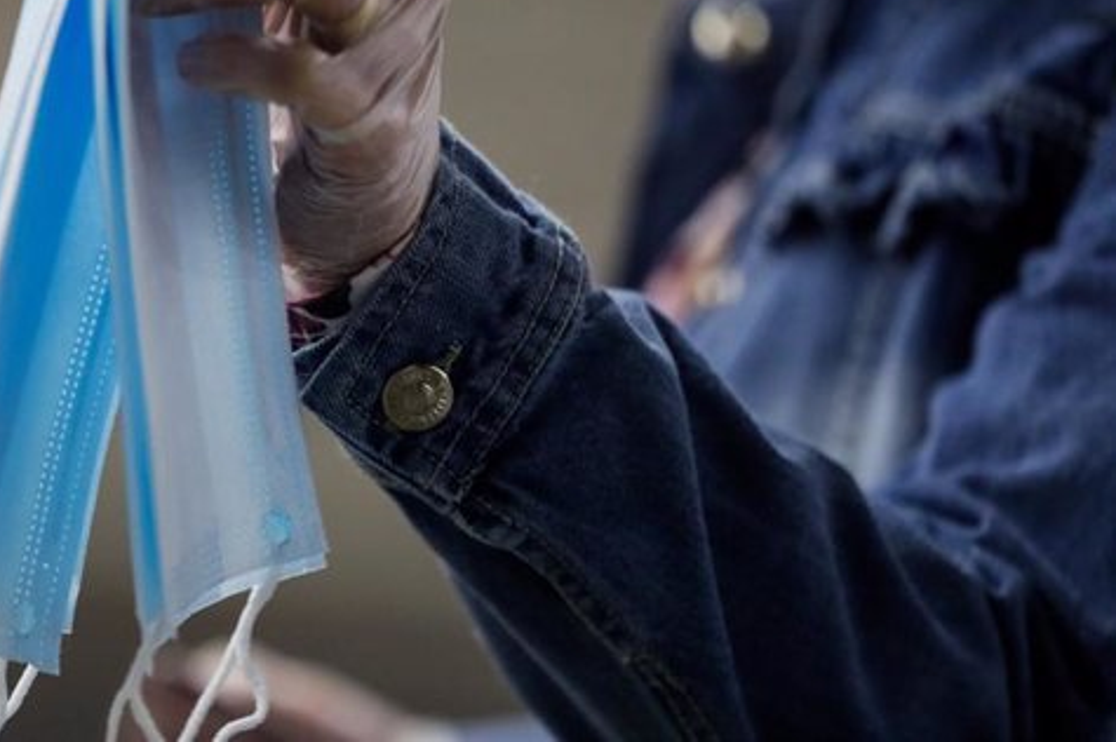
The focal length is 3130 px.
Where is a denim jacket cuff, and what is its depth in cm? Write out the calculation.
Position in the image: (442, 311)
Edges: (377, 475), (522, 198)
Span in the image = √((522 - 377)² + (475 - 198)²) = 313 px
Real span ≈ 7.5 cm
Distance from the camera = focal length × real span / span in the image = 3130 × 7.5 / 313 = 75.0 cm
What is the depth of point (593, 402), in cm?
76.7
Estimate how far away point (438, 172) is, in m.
0.74
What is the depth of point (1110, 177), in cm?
94.7
